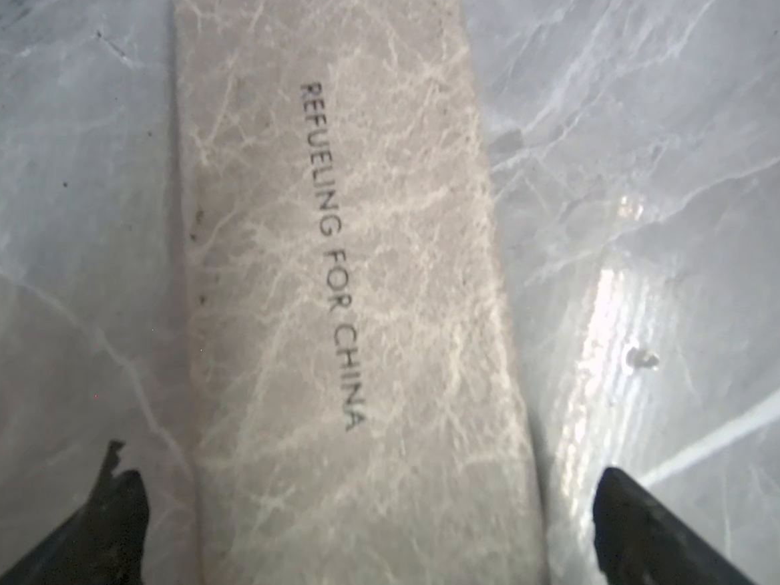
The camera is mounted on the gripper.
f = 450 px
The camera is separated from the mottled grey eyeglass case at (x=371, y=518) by 87 millimeters.
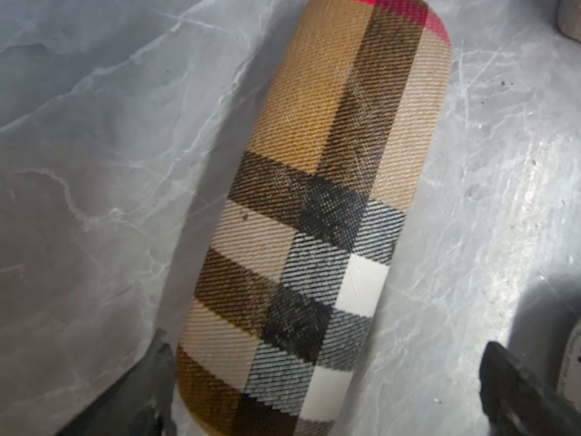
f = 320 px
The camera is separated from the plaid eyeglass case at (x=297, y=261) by 97 millimeters.
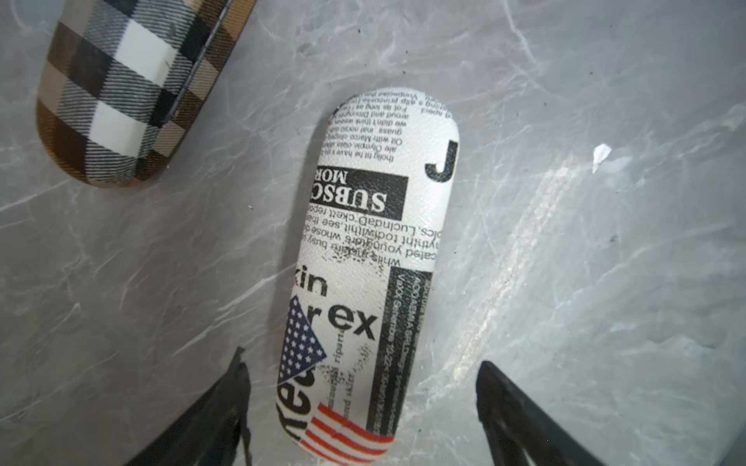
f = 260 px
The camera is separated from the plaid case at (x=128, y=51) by 105 millimeters.
